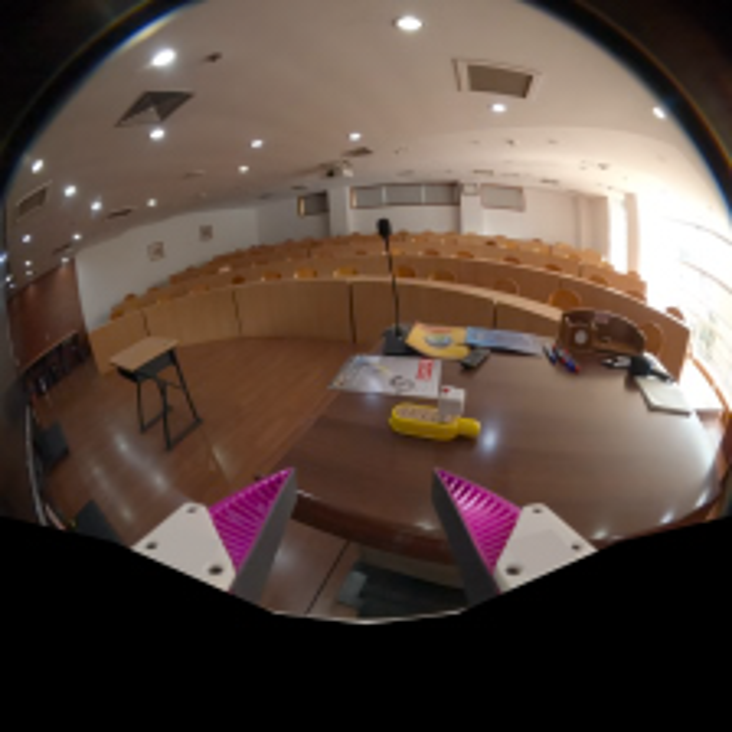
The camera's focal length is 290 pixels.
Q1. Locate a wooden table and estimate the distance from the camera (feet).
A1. (557,442), 1.6 ft

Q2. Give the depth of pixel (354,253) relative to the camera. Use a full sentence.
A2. The scene depth at pixel (354,253) is 17.1 ft.

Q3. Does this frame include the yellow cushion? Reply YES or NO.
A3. NO

